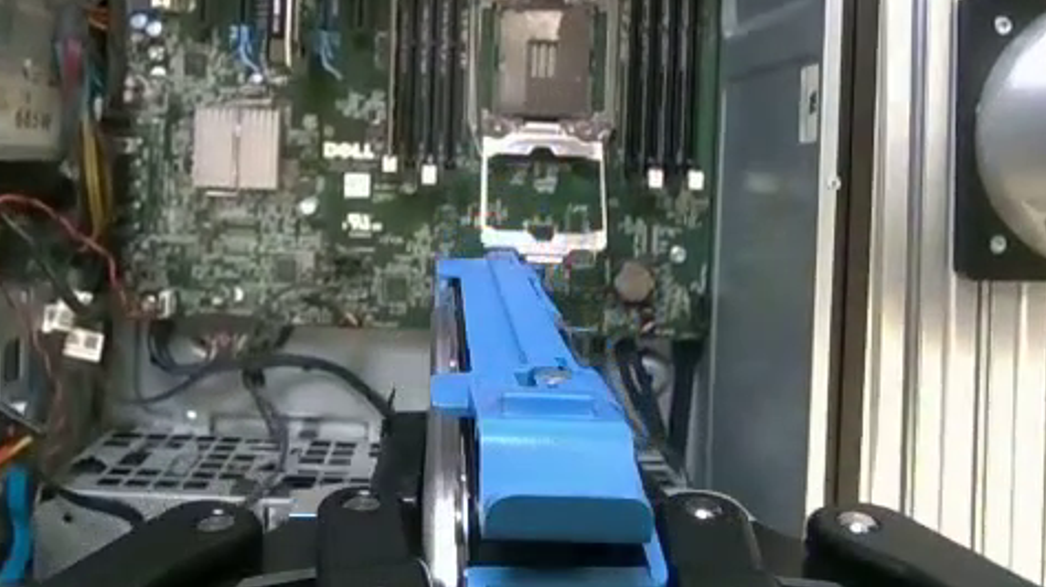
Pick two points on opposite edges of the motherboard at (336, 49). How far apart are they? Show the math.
True size ~ 31.4 cm
Opposite edges: (122, 49), (716, 49)
Size in the image = 716 - 122 = 594 px
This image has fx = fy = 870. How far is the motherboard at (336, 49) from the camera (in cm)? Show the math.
Depth = focal length * true size / size in the image = 870 * 31.4 / 594 = 46.0 cm
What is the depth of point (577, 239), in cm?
42.5
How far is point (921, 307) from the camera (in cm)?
48.2
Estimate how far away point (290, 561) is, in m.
0.10
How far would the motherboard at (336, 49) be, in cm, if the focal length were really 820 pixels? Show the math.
Depth = focal length * true size / size in the image = 820 * 31.4 / 594 = 43.3 cm
